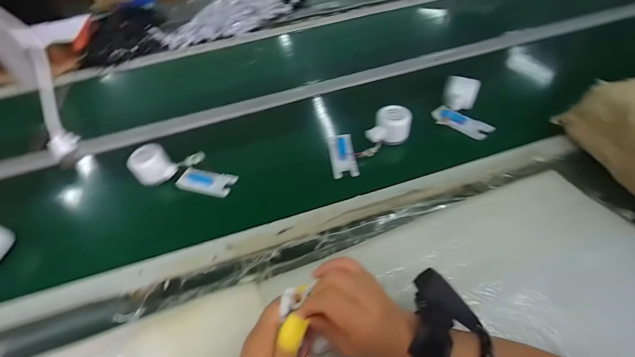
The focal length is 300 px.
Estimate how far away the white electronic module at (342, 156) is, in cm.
55.4
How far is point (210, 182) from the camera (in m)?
0.54
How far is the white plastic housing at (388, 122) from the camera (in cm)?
55.4
